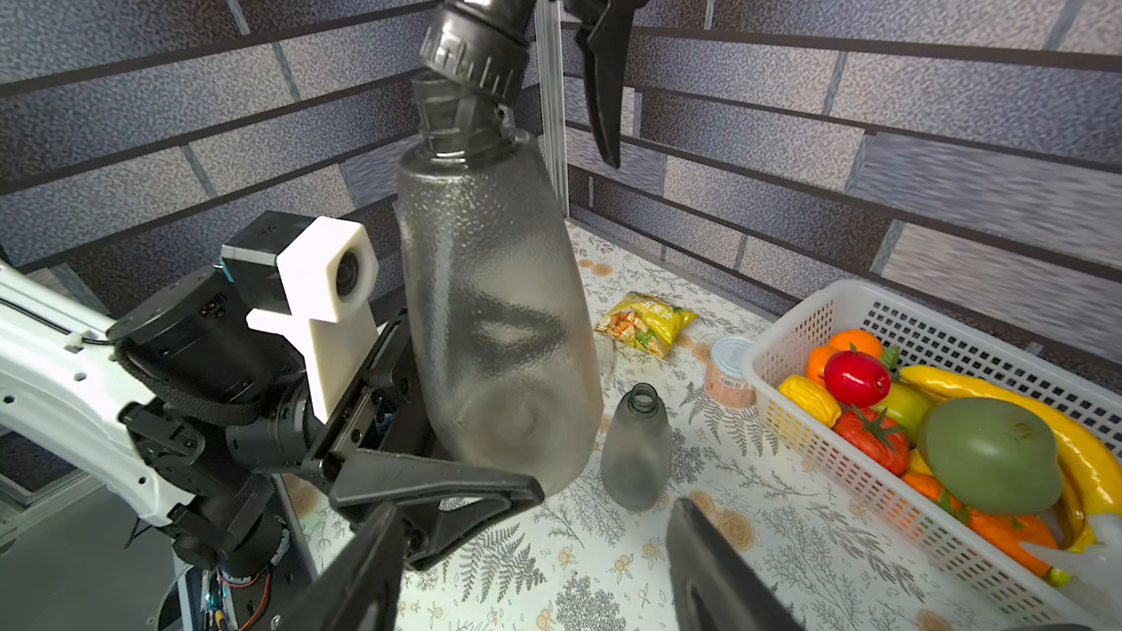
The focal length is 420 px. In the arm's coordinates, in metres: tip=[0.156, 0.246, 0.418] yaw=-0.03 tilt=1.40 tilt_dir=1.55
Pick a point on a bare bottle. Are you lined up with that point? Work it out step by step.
Bare bottle: pixel (636, 446)
Where the gripper would land if lowered vertically: below the picture
Error right in the picture: about 0.082 m
Error up in the picture: about 0.214 m
Picture right, in the arm's axes = (cos(yaw), sin(yaw)) = (cos(-0.03), sin(-0.03)) = (1.000, -0.030)
Picture up, in the arm's axes = (-sin(yaw), cos(yaw)) = (0.030, 1.000)
Move = error right * picture right + error up * picture up = 0.082 * (1.000, -0.030) + 0.214 * (0.030, 1.000) = (0.088, 0.212) m
Target = tip + move = (0.156, 0.246) + (0.088, 0.212) = (0.244, 0.458) m
Distance to move = sqrt(0.088^2 + 0.212^2) = 0.230 m
Lined up (within 0.02 m)? 0.230 >= 0.02, so no
